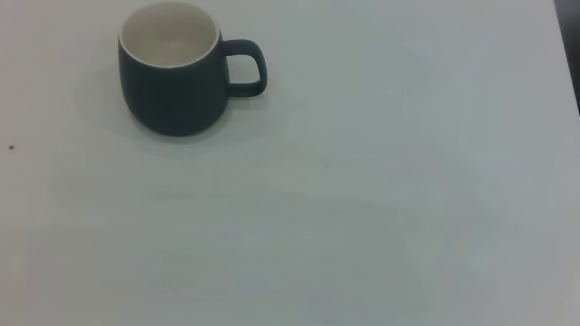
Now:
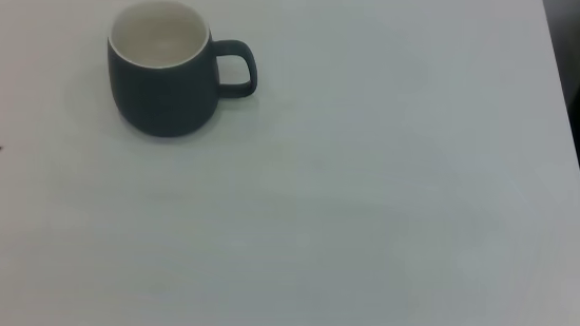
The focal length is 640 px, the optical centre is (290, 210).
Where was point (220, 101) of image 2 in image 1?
[230, 100]
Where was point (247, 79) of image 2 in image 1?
[256, 78]
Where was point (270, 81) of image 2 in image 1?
[279, 80]
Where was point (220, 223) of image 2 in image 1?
[230, 221]
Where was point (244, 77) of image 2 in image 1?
[253, 76]
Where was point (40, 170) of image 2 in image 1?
[51, 169]
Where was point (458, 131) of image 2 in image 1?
[467, 130]
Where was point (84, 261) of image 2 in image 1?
[95, 259]
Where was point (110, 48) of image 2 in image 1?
[121, 48]
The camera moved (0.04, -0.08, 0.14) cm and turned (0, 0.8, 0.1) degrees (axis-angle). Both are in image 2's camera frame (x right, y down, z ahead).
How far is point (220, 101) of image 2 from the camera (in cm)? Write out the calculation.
Match in image 1: (230, 100)
Lens distortion: small
Without the rotation = (230, 100) rotated by (0, -0.8, -0.1) degrees = (221, 100)
Parallax in x = 221 − 220 = 1 px, too small to triangulate
Depth ≈ 60.1 cm
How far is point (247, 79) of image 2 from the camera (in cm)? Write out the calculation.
Match in image 1: (256, 78)
Lens distortion: small
Without the rotation = (256, 78) rotated by (0, -0.8, -0.1) degrees = (247, 78)
Parallax in y = 78 − 79 = -1 px, too small to triangulate
Depth ≈ 61.8 cm
